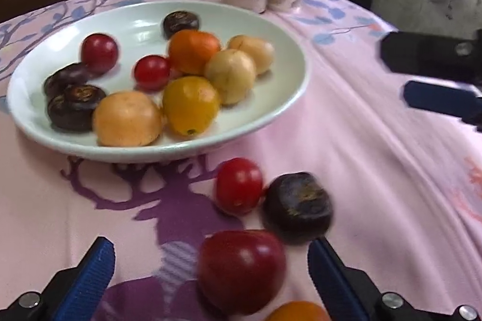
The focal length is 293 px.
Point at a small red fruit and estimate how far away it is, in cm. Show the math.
Position in the image: (239, 185)
Opposite edges: (231, 215), (246, 158)
Size in pixels = sqrt((246 - 231)^2 + (215 - 158)^2) = 59 px
True size: about 3.2 cm
Distance from the camera = focal length * true size / size in pixels = 293 * 3.2 / 59 = 15.9 cm
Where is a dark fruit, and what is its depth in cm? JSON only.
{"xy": [298, 208], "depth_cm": 14.4}
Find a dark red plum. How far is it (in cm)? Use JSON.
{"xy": [242, 271], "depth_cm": 11.1}
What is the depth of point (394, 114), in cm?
23.0
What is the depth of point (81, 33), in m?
0.277
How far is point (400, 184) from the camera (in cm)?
18.0
